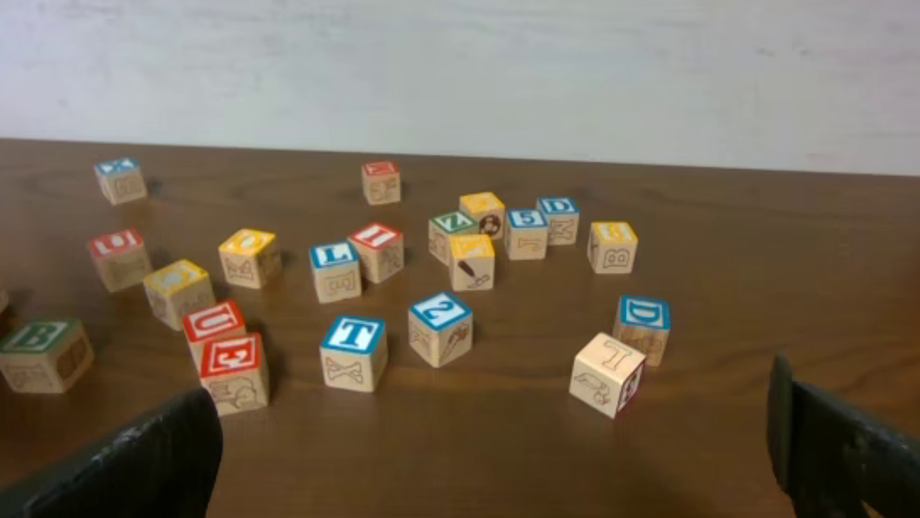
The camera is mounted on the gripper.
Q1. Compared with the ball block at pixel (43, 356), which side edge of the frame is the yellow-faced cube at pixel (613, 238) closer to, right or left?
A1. right

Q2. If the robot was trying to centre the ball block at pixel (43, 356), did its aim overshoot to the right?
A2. yes

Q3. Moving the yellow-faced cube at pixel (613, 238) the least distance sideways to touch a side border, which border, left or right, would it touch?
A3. right

